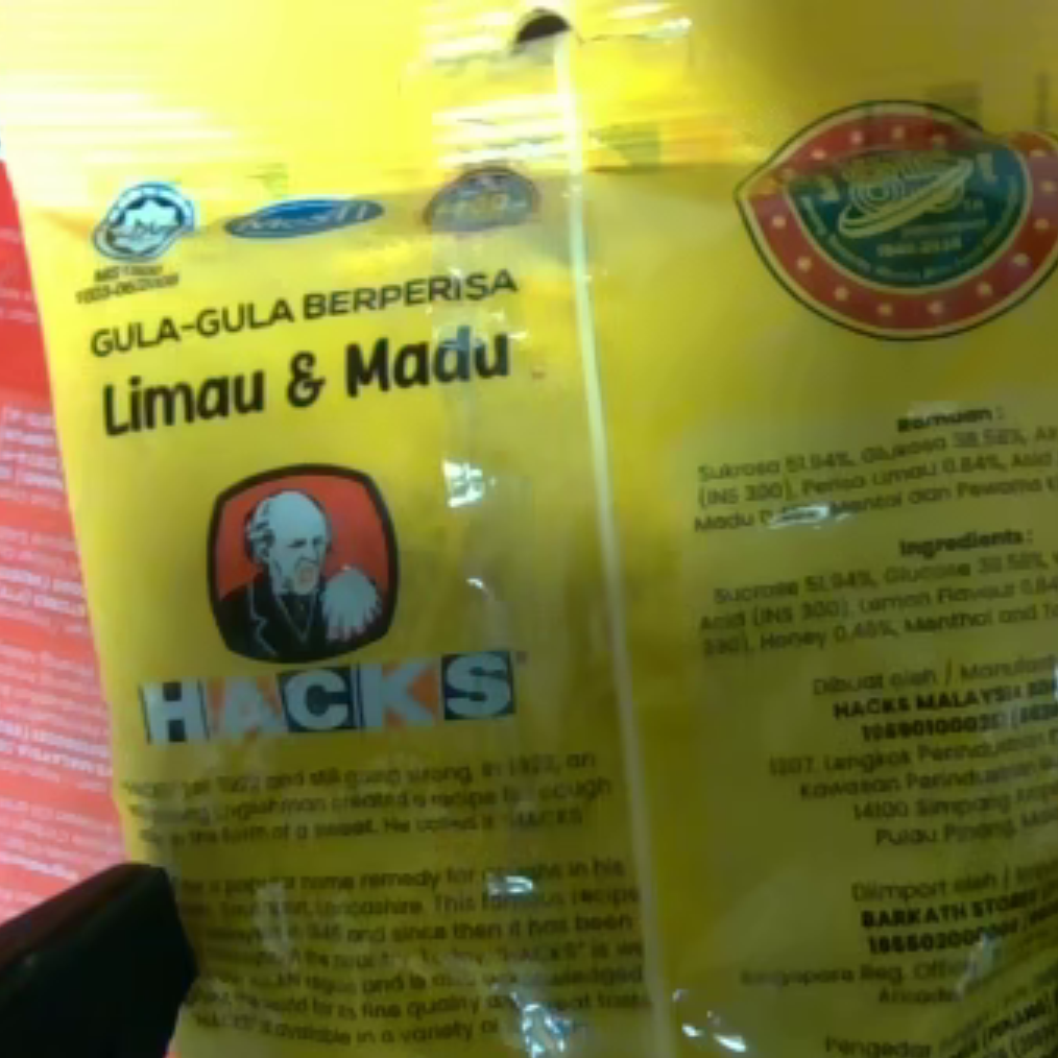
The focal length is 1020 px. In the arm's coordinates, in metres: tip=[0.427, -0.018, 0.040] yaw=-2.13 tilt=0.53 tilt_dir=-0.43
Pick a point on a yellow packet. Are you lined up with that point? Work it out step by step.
Yellow packet: at (608, 355)
Spot straight below the gripper: (629, 924)
Error right in the picture: about -0.002 m
Error up in the picture: about 0.050 m
Picture right, in the arm's axes = (cos(yaw), sin(yaw)) = (cos(-2.13), sin(-2.13)) = (-0.531, -0.848)
Picture up, in the arm's axes = (-sin(yaw), cos(yaw)) = (0.848, -0.531)
Move = error right * picture right + error up * picture up = -0.002 * (-0.531, -0.848) + 0.050 * (0.848, -0.531) = (0.043, -0.025) m
Goal = tip + move = (0.427, -0.018) + (0.043, -0.025) = (0.470, -0.043) m
Distance to move = sqrt(0.043^2 + (-0.025)^2) = 0.050 m
Lined up (within 0.02 m)? 0.050 >= 0.02, so no
